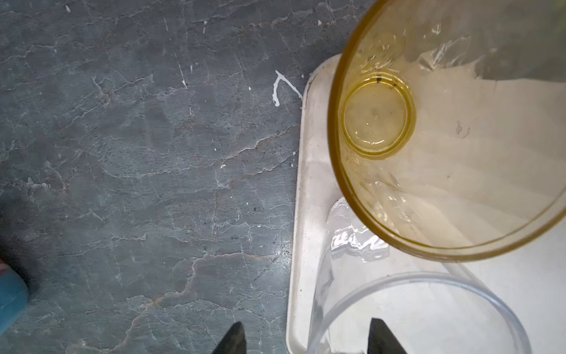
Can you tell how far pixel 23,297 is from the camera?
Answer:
about 0.270m
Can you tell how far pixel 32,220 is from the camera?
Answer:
about 0.272m
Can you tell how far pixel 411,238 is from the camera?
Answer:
about 0.085m
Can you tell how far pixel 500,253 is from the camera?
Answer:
about 0.076m
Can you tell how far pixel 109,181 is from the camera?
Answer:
about 0.253m
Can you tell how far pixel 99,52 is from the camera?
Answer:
about 0.231m
